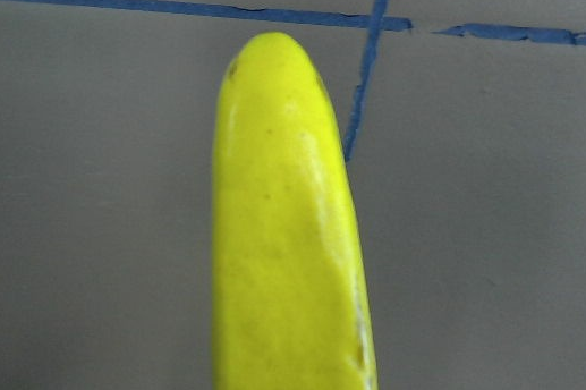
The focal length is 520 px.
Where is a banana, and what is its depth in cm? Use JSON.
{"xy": [295, 367], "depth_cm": 11.0}
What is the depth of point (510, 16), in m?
0.350
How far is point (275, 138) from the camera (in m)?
0.121
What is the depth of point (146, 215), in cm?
41.2
